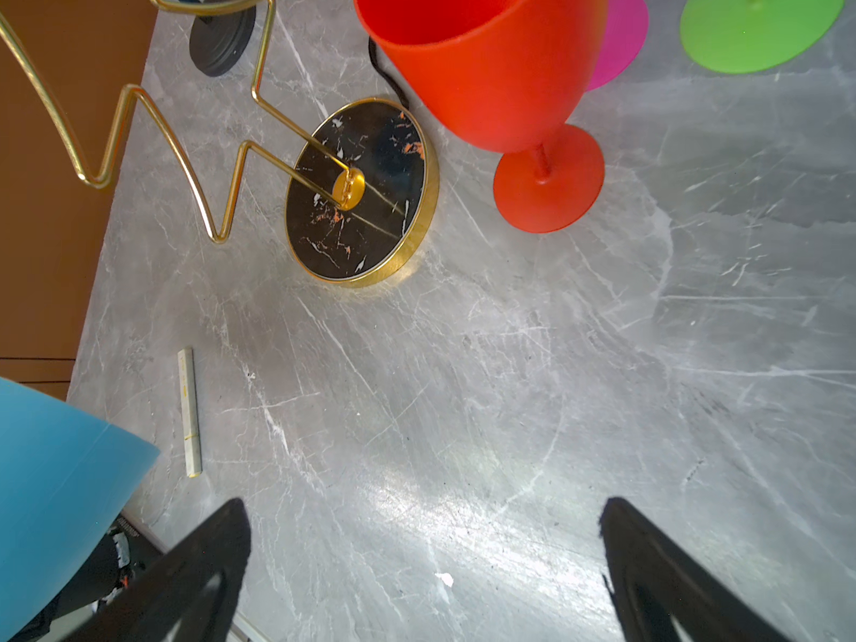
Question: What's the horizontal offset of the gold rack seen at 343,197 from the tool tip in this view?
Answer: The lateral shift required before the jaws line up with the gold rack seen at 343,197 is 7.5 centimetres left.

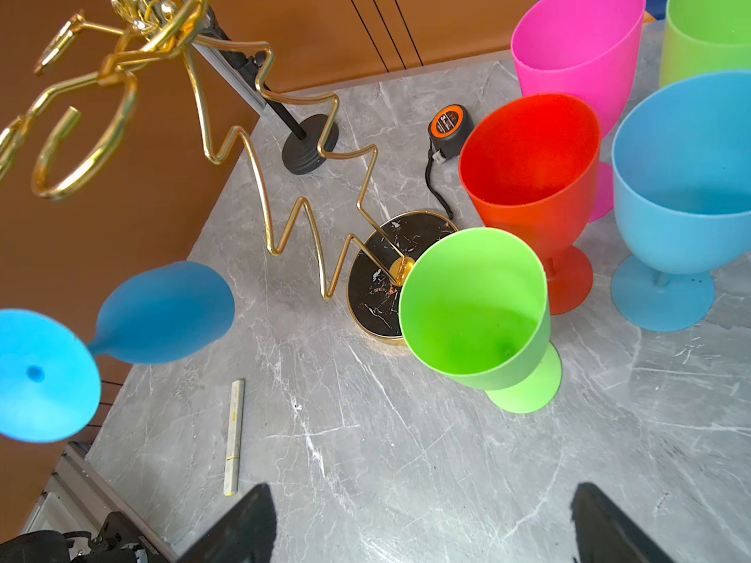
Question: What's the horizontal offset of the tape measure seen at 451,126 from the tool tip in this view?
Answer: The lateral shift required before the jaws line up with the tape measure seen at 451,126 is 2.9 centimetres right.

